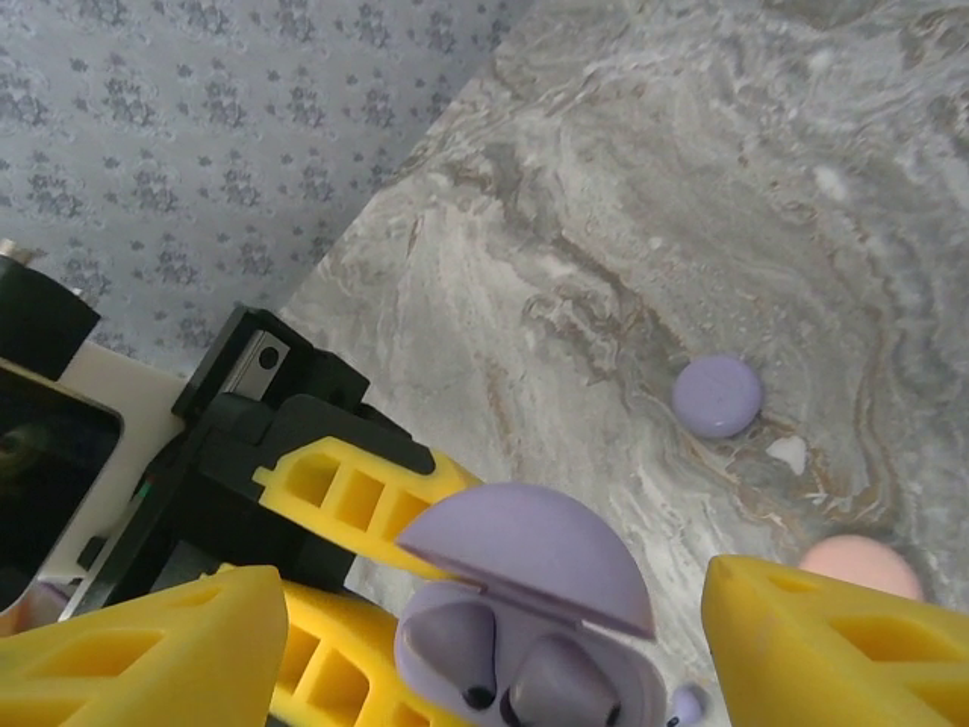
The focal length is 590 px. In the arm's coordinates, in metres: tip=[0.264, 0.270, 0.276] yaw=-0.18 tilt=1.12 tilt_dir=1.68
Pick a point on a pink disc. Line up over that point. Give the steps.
Pink disc: at (860, 564)
Going straight down, the gripper lands at: (496, 588)
Offset right in the picture ≈ 0.051 m
Offset up in the picture ≈ 0.047 m
Picture right, in the arm's axes = (cos(yaw), sin(yaw)) = (cos(-0.18), sin(-0.18)) = (0.984, -0.179)
Picture up, in the arm's axes = (-sin(yaw), cos(yaw)) = (0.179, 0.984)
Move = offset right · picture right + offset up · picture up = 0.051 · (0.984, -0.179) + 0.047 · (0.179, 0.984) = (0.059, 0.037) m
New position = tip + move = (0.264, 0.270) + (0.059, 0.037) = (0.323, 0.307) m
Length of the move = √(0.059² + 0.037²) = 0.070 m
Already lined up (within 0.02 m)? 0.070 ≥ 0.02, so no
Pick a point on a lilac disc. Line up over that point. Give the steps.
Lilac disc: at (718, 397)
Going straight down, the gripper lands at: (496, 588)
Offset right in the picture ≈ 0.009 m
Offset up in the picture ≈ 0.144 m
Picture right, in the arm's axes = (cos(yaw), sin(yaw)) = (cos(-0.18), sin(-0.18)) = (0.984, -0.179)
Picture up, in the arm's axes = (-sin(yaw), cos(yaw)) = (0.179, 0.984)
Move = offset right · picture right + offset up · picture up = 0.009 · (0.984, -0.179) + 0.144 · (0.179, 0.984) = (0.035, 0.140) m
New position = tip + move = (0.264, 0.270) + (0.035, 0.140) = (0.299, 0.410) m
Length of the move = √(0.035² + 0.140²) = 0.144 m
Already lined up (within 0.02 m)? 0.144 ≥ 0.02, so no
